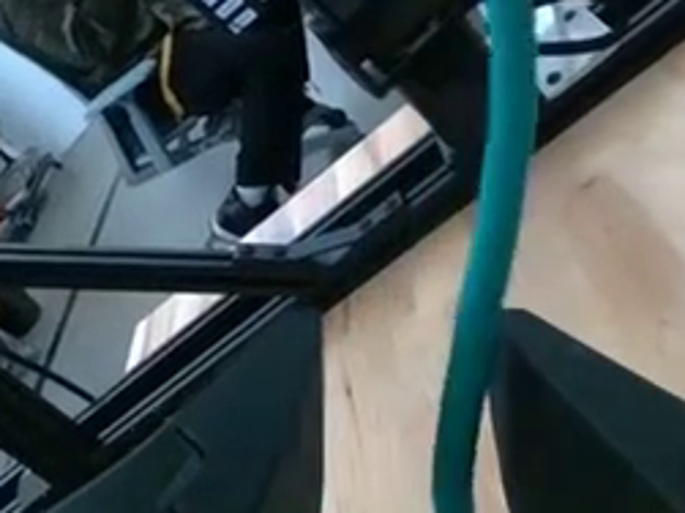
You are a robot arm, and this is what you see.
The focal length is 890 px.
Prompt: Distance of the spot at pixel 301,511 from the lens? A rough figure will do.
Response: Depth: 8 cm.

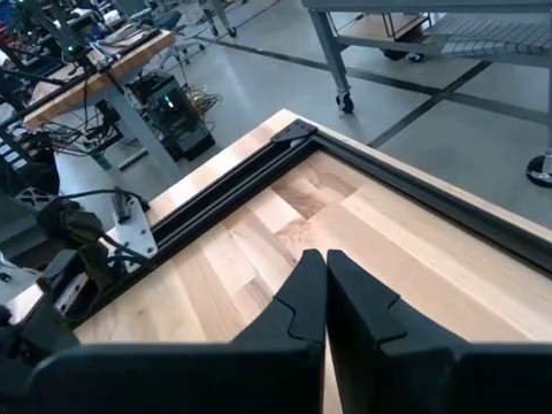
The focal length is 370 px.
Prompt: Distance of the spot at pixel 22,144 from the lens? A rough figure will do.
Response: Depth: 183 cm.

